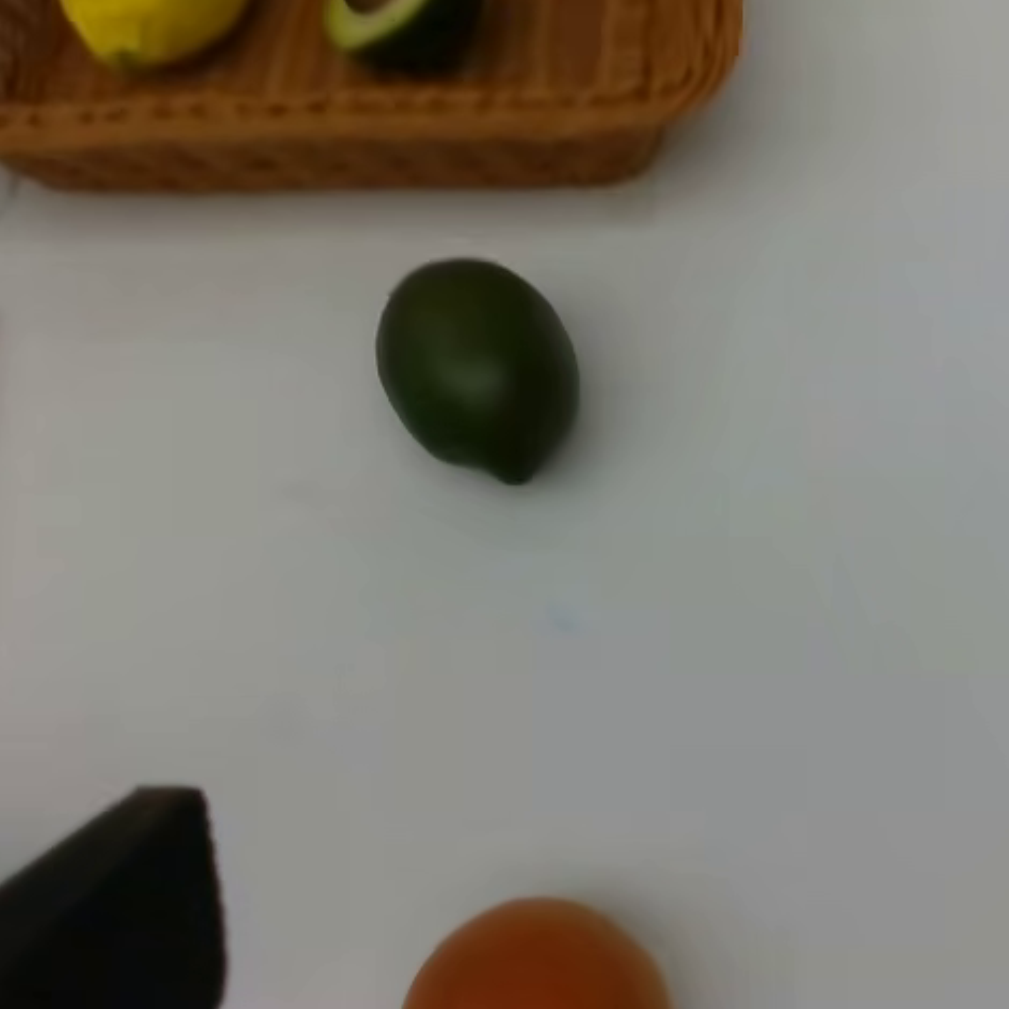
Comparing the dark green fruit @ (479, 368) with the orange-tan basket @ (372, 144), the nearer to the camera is the dark green fruit.
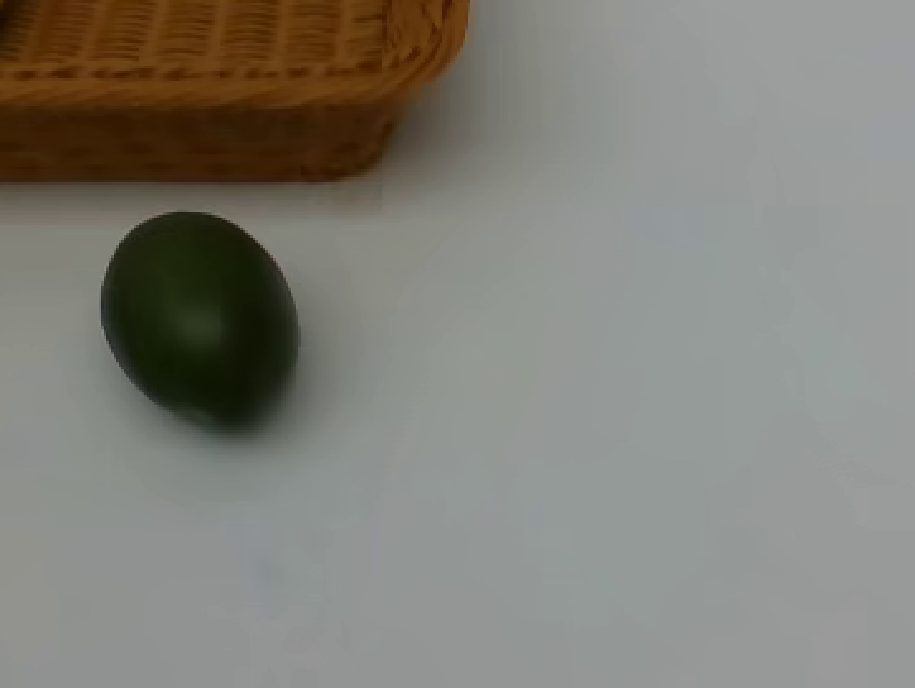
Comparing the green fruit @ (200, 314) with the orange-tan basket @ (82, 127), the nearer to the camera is the green fruit.
